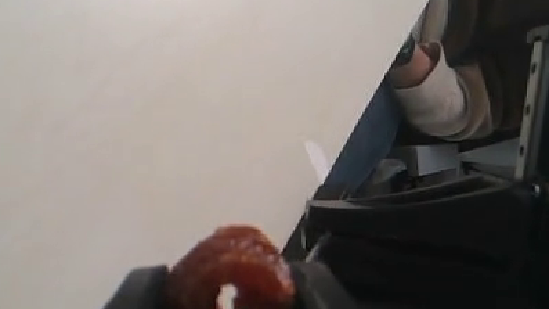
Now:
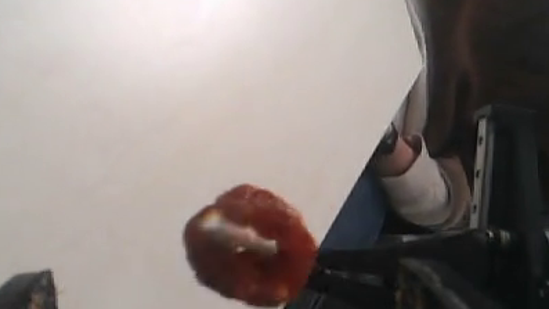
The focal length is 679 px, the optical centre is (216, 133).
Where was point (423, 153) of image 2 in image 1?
[441, 61]
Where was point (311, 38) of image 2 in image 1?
out of view
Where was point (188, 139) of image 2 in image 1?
[182, 57]
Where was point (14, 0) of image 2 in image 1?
out of view
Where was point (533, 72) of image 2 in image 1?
out of view
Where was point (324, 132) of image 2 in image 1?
[337, 45]
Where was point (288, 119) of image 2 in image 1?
[297, 32]
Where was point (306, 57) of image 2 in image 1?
out of view
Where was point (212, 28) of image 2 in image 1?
out of view
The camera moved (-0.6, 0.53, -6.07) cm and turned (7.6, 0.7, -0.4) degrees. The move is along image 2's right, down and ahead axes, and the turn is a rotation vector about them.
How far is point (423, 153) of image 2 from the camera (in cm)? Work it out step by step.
In image 1: (441, 61)
Lens distortion: small
With the camera's turn undone = (441, 61) rotated by (-7.6, -0.7, 0.4) degrees = (431, 153)
Disparity in x = 431 - 423 = 8 px, too small to triangulate
Depth ≈ 117.9 cm
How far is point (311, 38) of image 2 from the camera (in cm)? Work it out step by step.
In image 1: out of view, so can't triangulate
Depth ≈ 65.6 cm
